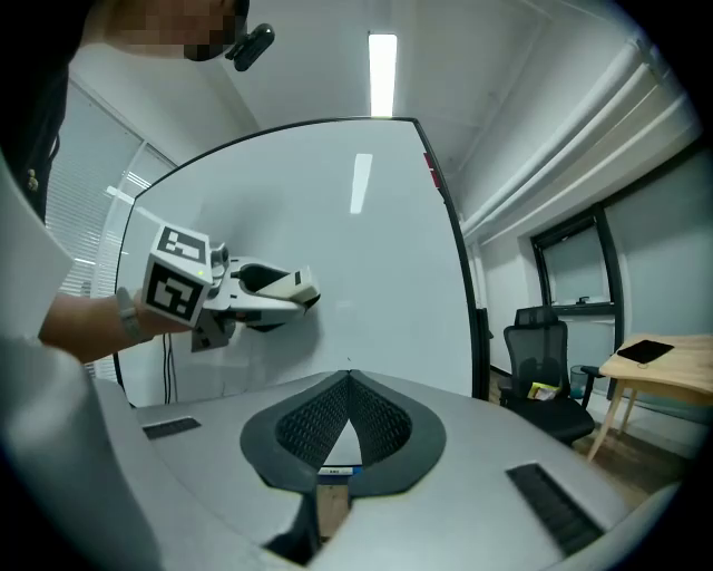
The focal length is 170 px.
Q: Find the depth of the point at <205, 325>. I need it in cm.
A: 15.0 cm
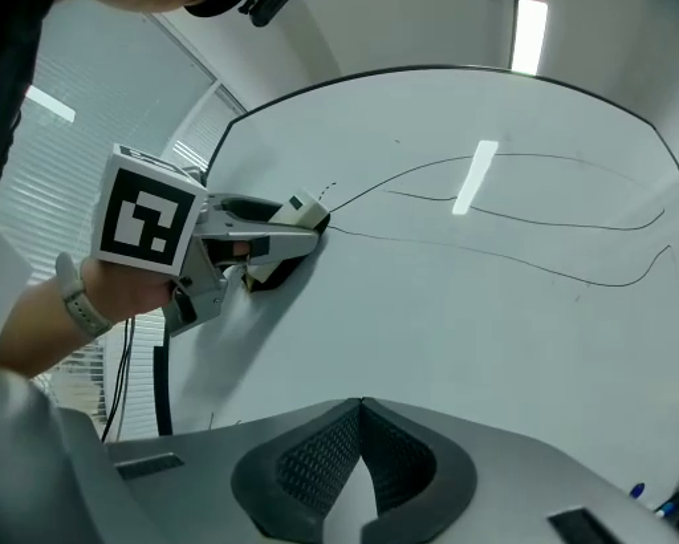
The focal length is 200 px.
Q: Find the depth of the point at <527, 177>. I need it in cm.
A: 17.6 cm
